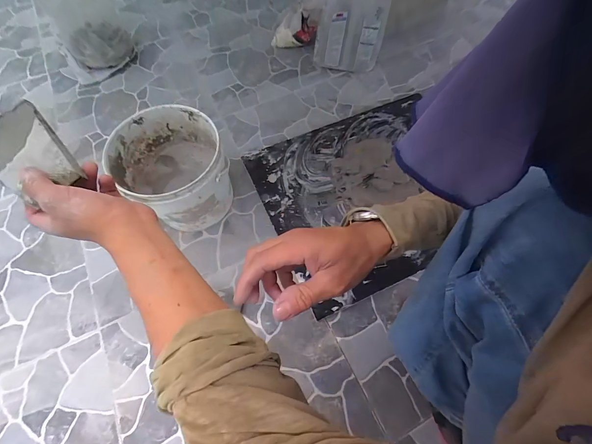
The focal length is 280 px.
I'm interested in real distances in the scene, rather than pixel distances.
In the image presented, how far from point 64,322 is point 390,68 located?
3.572 feet

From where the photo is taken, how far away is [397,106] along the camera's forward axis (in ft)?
2.631

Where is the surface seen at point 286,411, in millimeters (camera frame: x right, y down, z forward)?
(-7, 126, 186)

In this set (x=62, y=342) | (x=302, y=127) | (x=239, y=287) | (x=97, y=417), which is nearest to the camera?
(x=239, y=287)

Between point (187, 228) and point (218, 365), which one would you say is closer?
point (218, 365)

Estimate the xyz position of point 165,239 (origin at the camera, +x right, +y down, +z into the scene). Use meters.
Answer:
(-0.138, 0.018, 0.294)

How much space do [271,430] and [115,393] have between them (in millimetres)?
474

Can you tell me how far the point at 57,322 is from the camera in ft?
1.822

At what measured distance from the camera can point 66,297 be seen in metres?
0.572

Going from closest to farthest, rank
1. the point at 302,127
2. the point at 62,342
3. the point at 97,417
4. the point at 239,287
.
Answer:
the point at 239,287, the point at 97,417, the point at 62,342, the point at 302,127

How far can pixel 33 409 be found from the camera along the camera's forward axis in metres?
0.491

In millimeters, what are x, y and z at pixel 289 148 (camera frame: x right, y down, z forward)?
(-17, -189, 713)

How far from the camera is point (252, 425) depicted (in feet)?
0.596

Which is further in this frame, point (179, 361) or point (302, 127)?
point (302, 127)

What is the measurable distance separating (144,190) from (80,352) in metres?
0.330

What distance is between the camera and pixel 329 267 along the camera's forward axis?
0.251 meters

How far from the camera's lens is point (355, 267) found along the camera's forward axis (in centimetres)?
25.5

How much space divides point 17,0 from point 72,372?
1.323 metres

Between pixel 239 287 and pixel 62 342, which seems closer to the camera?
pixel 239 287

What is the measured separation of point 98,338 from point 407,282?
0.616 metres

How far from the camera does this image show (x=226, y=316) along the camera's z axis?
247 mm

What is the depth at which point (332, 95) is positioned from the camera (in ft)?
2.651

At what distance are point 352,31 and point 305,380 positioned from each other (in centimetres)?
89.6
